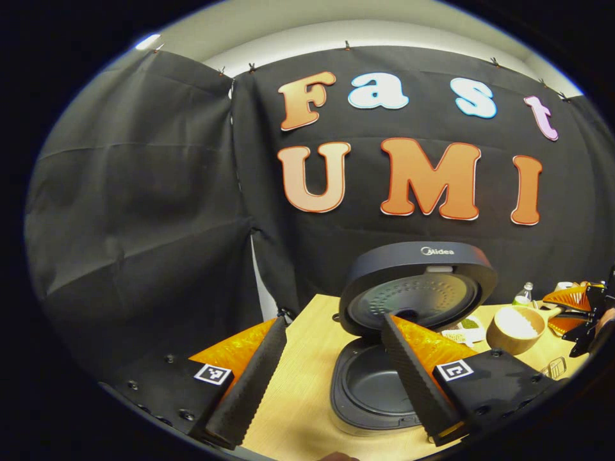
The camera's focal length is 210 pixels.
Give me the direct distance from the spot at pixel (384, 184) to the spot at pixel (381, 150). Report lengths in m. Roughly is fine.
About 0.14 m, straight-line.
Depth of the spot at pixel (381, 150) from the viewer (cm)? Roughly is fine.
Estimated at 64 cm.
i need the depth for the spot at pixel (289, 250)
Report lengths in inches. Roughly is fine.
Looks like 41 in.
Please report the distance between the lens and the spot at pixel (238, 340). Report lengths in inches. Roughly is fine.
Estimated at 4 in.
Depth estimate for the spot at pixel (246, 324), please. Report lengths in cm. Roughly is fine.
That's 102 cm.
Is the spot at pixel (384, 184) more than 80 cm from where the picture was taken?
nope
